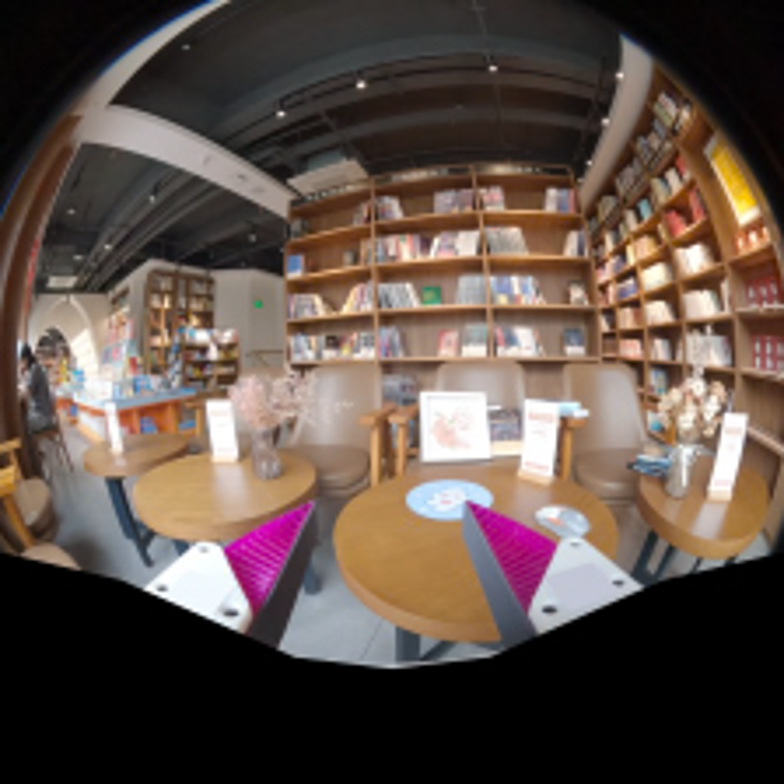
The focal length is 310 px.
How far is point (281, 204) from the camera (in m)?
3.047
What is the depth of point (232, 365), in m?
5.756
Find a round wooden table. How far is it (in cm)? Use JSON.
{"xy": [379, 568], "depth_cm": 43.6}
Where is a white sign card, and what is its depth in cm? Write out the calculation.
Position in the image: (456, 425)
Edges: (421, 427), (488, 427)
Span in the image = 488 - 421 = 67 px
Real span ≈ 28.5 cm
Distance = focal length * real span / span in the image = 310 * 28.5 / 67 = 131.9 cm
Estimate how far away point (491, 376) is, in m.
1.393
